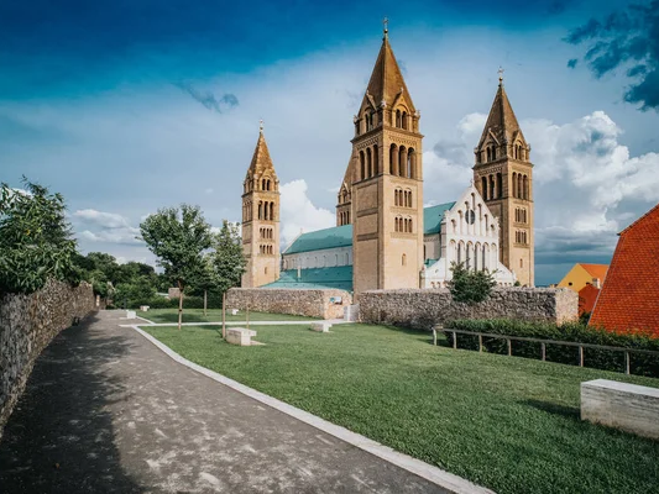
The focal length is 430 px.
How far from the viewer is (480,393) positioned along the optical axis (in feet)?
30.2

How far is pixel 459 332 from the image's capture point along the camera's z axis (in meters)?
17.7

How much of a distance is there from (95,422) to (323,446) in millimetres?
3866

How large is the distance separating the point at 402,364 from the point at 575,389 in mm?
4518

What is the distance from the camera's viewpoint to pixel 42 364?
11.7 m

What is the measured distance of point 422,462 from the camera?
5.61 meters

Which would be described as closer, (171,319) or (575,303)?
(575,303)

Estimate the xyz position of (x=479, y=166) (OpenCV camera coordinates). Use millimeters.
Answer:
(18753, -10150, 53778)

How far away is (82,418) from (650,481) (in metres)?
8.34

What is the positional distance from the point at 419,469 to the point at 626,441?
327 centimetres

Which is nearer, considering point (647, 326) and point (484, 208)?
point (647, 326)

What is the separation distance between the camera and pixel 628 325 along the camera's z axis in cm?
1514

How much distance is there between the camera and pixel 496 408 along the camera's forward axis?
8.02m

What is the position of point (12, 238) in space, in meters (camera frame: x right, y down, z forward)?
(-4.38, -0.11, 6.01)

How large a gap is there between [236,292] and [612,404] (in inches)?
1628

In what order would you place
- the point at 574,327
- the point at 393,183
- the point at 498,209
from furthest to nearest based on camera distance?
the point at 498,209
the point at 393,183
the point at 574,327

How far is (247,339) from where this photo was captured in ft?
53.7

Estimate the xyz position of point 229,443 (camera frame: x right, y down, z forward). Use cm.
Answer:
(-146, 287, 630)

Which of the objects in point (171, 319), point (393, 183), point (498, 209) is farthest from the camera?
point (498, 209)

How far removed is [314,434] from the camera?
6.69 metres

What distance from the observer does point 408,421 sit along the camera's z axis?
7.15 metres

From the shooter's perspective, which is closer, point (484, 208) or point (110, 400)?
point (110, 400)

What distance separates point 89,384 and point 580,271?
195 feet
